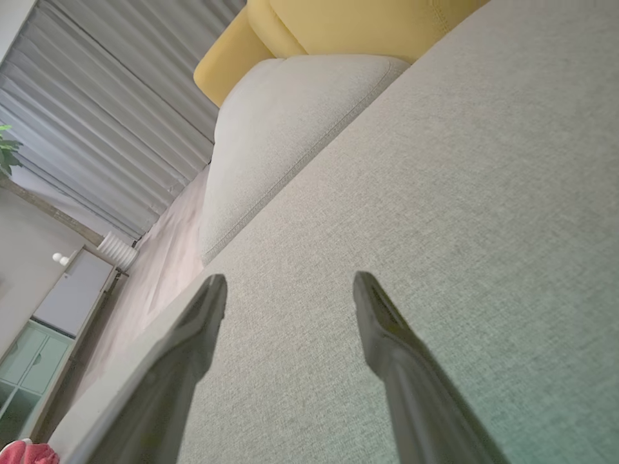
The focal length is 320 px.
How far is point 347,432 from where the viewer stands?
0.156 meters

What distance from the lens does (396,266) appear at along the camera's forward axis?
0.652ft

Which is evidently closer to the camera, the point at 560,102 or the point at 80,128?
the point at 560,102

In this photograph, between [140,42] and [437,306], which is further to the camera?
[140,42]

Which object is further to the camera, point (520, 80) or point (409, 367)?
point (520, 80)

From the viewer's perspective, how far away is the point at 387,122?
13.26 inches

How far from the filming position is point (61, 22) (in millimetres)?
2881

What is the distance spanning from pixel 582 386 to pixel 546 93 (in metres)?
0.180

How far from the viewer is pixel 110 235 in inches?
124.27

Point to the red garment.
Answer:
[24,452]

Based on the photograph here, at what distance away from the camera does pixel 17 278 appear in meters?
2.399

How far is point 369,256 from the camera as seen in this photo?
0.718ft

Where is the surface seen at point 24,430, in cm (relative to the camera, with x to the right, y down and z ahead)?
(-162.5, 113.0, 154.8)

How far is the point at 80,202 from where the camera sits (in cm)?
357.7

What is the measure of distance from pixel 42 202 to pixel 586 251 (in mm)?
3937

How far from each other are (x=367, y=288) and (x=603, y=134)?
0.164 metres

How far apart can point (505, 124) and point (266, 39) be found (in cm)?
229.1

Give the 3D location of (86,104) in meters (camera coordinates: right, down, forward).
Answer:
(-2.326, -1.340, 3.204)
